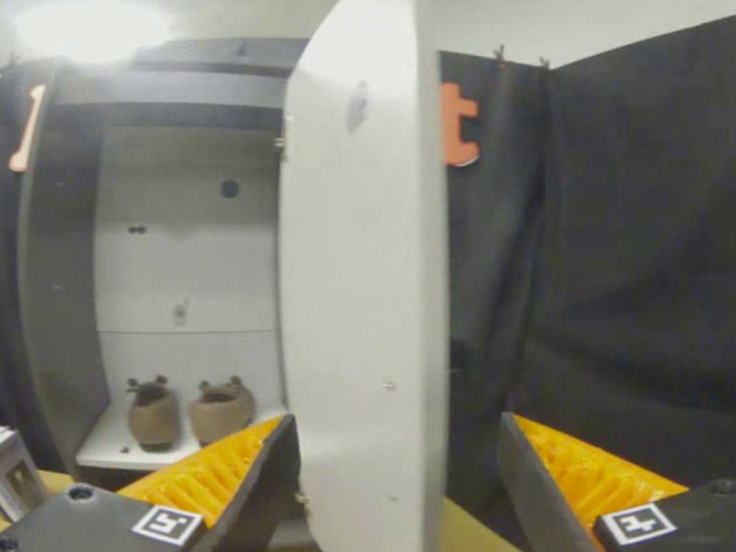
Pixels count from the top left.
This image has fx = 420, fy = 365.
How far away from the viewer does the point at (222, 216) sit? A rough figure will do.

Looks like 75 cm.

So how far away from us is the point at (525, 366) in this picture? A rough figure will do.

Roughly 100 cm from the viewpoint.

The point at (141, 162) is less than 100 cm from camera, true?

Yes.

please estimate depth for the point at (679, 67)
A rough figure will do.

Approximately 58 cm.

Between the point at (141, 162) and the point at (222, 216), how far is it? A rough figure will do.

It comes to 21 cm.

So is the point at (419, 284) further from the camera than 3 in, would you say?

Yes.

